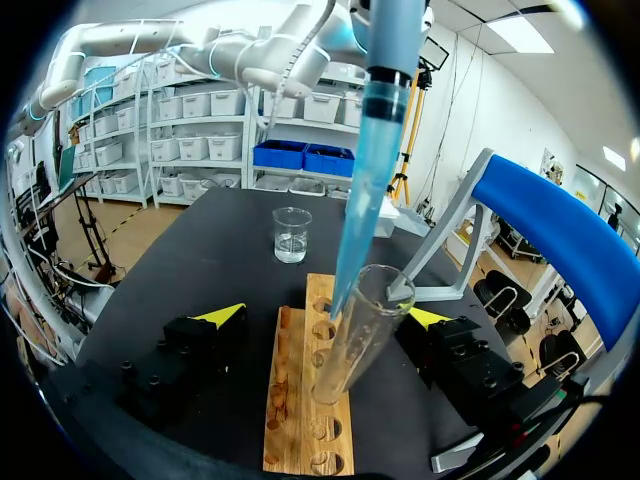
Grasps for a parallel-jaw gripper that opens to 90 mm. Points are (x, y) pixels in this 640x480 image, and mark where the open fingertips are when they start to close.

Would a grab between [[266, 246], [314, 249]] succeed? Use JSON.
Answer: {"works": false, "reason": "slips"}

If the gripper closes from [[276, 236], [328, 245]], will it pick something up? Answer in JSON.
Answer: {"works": false, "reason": "finger_hits_object"}

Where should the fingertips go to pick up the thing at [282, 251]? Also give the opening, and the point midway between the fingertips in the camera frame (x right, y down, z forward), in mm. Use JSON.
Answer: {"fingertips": [[266, 229], [315, 232]], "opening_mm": 87, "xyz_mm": [-59, -5, 366]}

